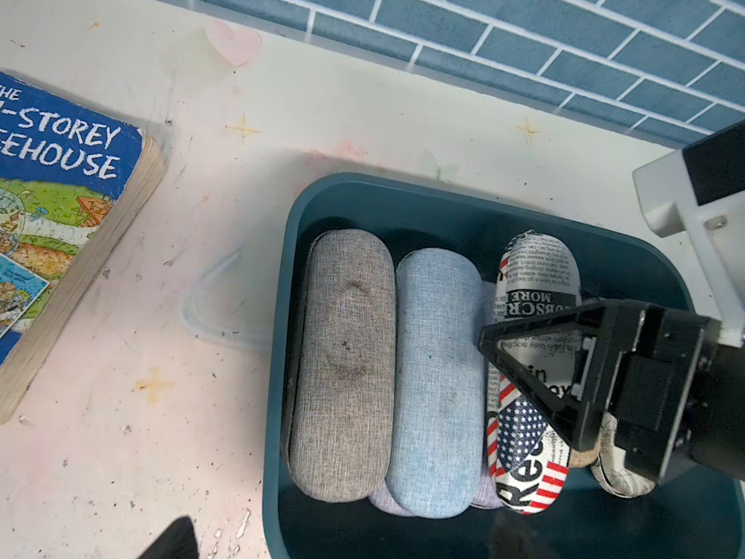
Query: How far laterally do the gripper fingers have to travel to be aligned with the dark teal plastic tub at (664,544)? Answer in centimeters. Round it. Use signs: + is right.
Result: 25
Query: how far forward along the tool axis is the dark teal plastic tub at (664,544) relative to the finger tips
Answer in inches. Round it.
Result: 5
